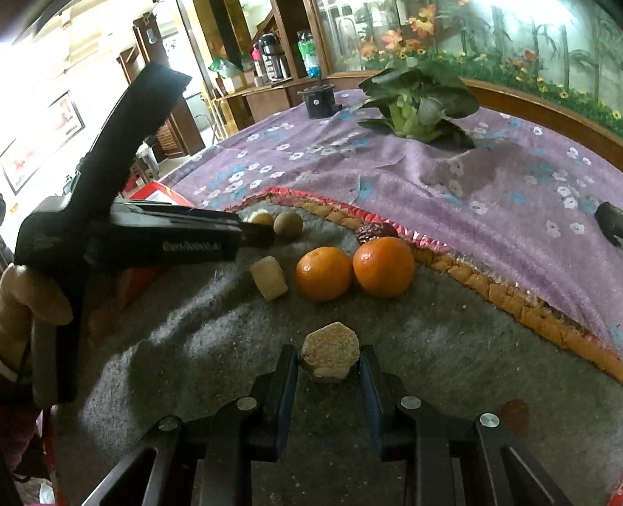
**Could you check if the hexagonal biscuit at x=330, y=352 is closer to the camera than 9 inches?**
Yes

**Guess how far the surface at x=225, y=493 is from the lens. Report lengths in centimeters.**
3.7 centimeters

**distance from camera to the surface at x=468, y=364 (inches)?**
4.1 inches

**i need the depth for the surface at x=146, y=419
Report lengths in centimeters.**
11.8 centimeters

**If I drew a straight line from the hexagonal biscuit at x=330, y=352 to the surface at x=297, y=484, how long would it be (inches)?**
2.7 inches

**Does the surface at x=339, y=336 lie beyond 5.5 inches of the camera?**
No

